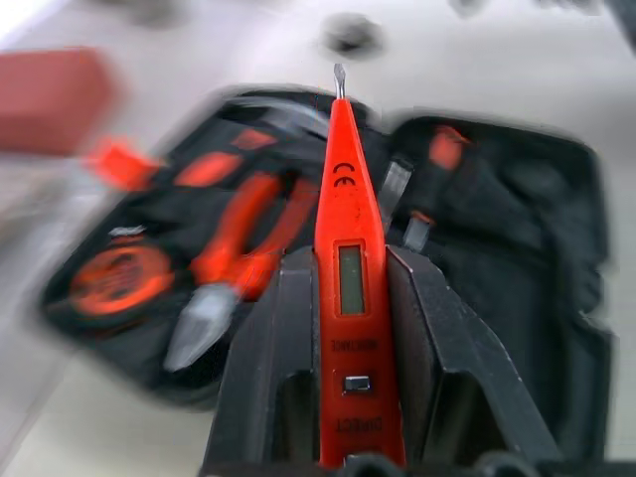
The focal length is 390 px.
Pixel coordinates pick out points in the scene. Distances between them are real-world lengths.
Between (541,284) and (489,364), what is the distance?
0.16m

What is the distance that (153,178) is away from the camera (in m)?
0.27

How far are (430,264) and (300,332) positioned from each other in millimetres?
35

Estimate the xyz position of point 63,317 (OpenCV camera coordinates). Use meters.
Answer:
(-0.134, 0.041, 0.202)

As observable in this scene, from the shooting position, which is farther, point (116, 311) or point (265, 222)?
point (265, 222)

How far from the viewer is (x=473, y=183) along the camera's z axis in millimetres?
242

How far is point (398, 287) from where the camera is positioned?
0.265 ft

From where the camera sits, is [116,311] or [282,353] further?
[116,311]

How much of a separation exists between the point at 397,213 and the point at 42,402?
21.6 centimetres

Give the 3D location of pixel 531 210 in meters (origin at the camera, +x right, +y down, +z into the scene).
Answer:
(0.124, -0.018, 0.226)

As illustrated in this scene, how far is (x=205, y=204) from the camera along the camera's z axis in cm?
24.6

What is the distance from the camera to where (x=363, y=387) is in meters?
0.08

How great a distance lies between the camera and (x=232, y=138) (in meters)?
0.28

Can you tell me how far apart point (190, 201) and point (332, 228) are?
0.18m

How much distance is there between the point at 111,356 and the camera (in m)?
0.19

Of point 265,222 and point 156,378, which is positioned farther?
point 265,222

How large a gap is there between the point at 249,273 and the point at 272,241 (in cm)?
2.5

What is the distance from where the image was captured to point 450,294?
0.237 ft

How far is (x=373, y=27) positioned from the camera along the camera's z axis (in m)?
0.42

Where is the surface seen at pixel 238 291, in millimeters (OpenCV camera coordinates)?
(-42, 27, 205)

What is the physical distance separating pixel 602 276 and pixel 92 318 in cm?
26.2

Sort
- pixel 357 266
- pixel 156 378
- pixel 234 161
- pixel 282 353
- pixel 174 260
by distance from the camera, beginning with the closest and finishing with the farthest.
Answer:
pixel 282 353 → pixel 357 266 → pixel 156 378 → pixel 174 260 → pixel 234 161

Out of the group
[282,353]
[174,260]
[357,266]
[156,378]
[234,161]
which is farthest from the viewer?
[234,161]
